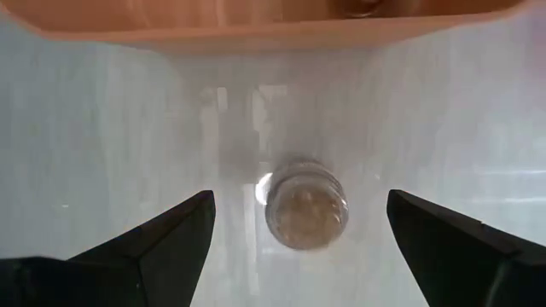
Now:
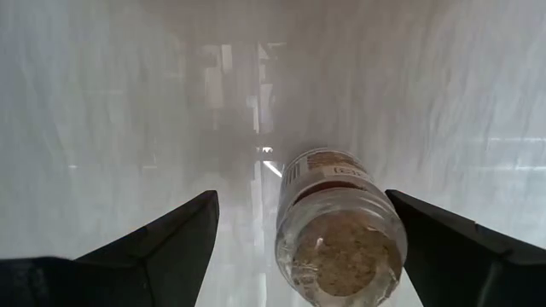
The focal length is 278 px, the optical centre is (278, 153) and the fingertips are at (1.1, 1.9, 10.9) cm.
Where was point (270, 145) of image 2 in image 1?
[264, 160]
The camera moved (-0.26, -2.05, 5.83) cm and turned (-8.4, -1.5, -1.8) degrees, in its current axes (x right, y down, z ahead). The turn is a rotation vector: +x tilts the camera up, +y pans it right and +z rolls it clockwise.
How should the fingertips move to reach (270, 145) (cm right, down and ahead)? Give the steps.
Match in image 1: (264, 160)
Lens distortion: small
Corrected for the turn = (264, 160) rotated by (8.4, 1.5, 1.8) degrees = (272, 119)
Parallax in y = 119 − 145 = -26 px
Pixels from centre = 119 − 153 = -34 px
Depth = (focal length × move down − pixels from centre × move ahead) / parallax = (278 × (-2.05) − (-34) × 5.83) / (-26) = (-569.9 − (-198.22)) / (-26) = -371.68 / (-26) = 14.3 cm
Right of the camera = (x − centre x) × depth / focal length = (270 − 278) × 14.3 / 278 = -0.4 cm
Down from the camera = (y − centre y) × depth / focal length = (145 − 153) × 14.3 / 278 = -0.4 cm
From the fingertips = (right, down, depth) − fingertips = (-0.4, -0.4, 14.3) − (1.1, 1.9, 10.9) = (-1.5, -2.3, 3.4) cm
If I closed now, would that point be between the fingertips? no
